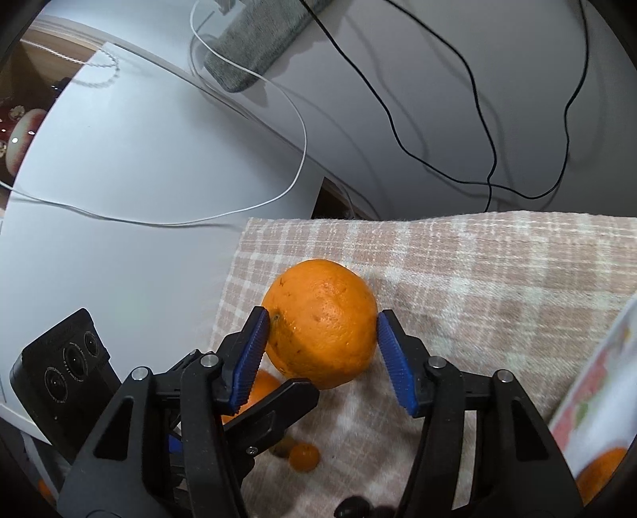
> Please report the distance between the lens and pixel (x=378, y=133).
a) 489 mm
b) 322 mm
b
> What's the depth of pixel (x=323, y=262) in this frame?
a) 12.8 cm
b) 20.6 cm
a
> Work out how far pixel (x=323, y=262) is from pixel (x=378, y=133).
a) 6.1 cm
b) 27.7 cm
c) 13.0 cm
b
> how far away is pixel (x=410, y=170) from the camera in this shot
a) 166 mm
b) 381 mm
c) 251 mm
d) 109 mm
b
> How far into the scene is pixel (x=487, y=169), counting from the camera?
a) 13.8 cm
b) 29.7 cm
b
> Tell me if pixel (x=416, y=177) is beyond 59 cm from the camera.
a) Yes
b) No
b
